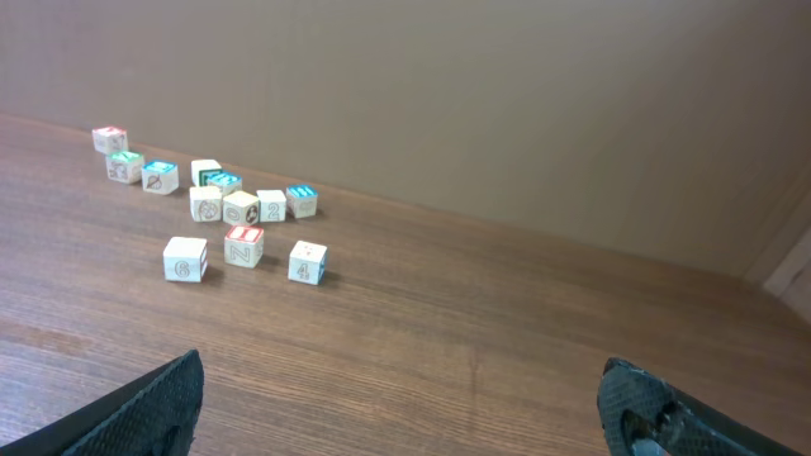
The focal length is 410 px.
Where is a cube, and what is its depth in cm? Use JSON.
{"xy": [184, 252], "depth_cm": 36.3}
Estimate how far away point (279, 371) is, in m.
0.306
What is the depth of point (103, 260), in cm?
37.6
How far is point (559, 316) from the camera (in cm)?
44.6
